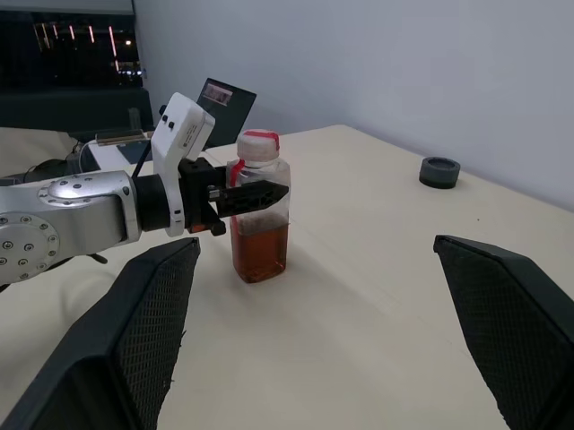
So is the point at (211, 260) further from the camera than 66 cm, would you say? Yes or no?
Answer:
No
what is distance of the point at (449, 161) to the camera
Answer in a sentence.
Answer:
The point at (449, 161) has a depth from the camera of 57.6 cm.
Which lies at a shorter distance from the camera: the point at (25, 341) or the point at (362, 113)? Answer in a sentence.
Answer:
Comparing the point at (25, 341) and the point at (362, 113), the smaller distance from the camera belongs to the point at (25, 341).
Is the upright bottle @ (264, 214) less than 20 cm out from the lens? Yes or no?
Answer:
No
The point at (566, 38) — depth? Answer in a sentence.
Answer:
The depth of the point at (566, 38) is 47.4 cm.
